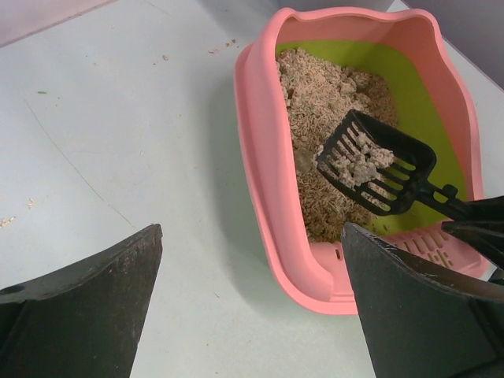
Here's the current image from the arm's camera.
Which way should I jog the tool to line it up with the black slotted scoop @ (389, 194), left or right? Tell me briefly.
The black slotted scoop? right.
What's the approach distance from the fingertips to the black slotted scoop? A rough figure will do. Tell me briefly.
13 cm.
With 60 cm more along my pointing direction, would I still be short of the beige litter @ (320, 90)? (yes/no)
no
